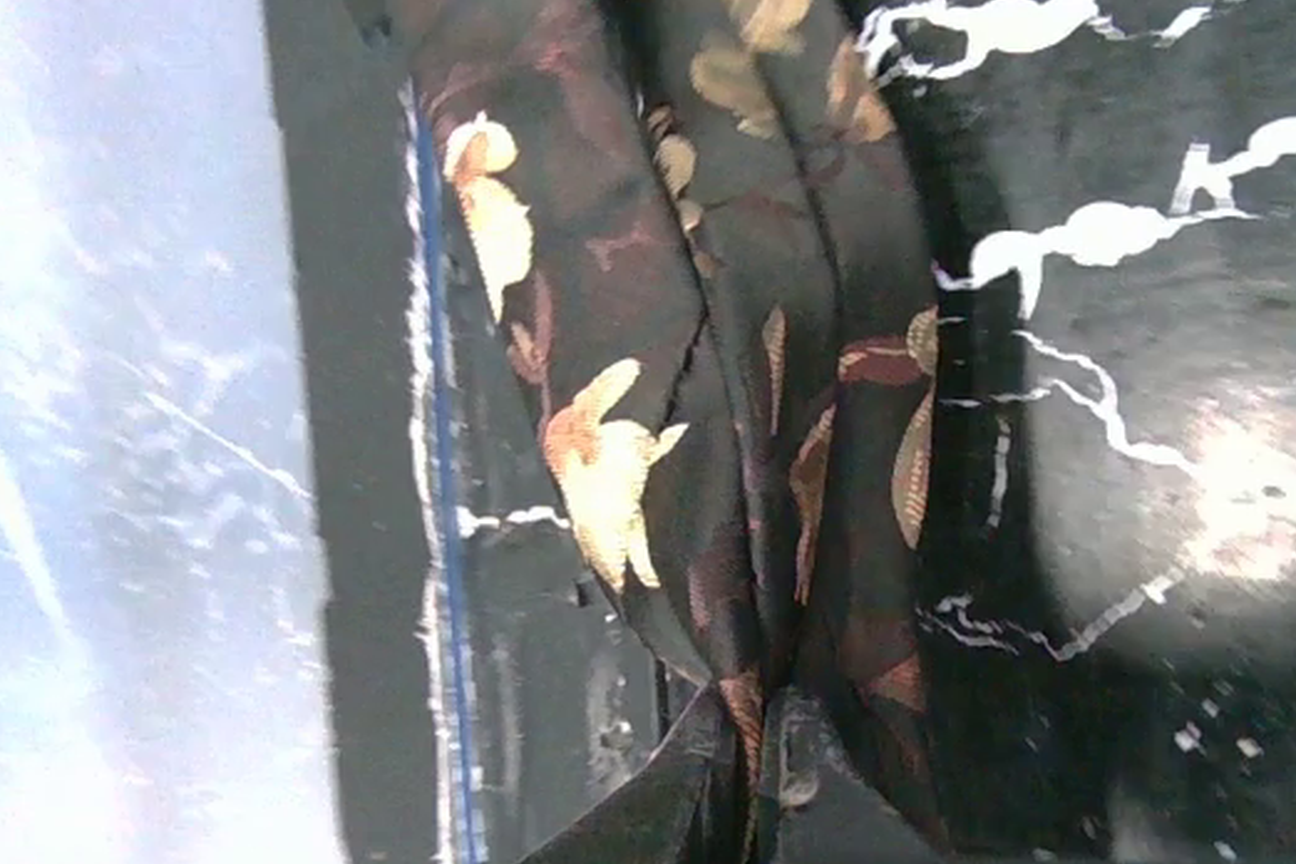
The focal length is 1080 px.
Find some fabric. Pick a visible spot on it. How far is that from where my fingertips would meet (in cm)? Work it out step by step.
Where the fingertips would meet: at (754, 707), depth ≈ 14.9 cm
Fabric: at (651, 108), depth ≈ 14.6 cm
Forward = object depth - fingertip depth = 14.6 - 14.9 = -0.3 cm
Right of the fingertips ≈ -1.4 cm
Down from the fingertips ≈ -8.2 cm
Total distance = sqrt(forward^2 + right^2 + down^2) = sqrt((-0.3)^2 + (-1.4)^2 + (-8.2)^2) = 8.3 cm
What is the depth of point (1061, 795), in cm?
16.6
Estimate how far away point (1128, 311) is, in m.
0.152
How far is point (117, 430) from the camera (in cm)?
34.9
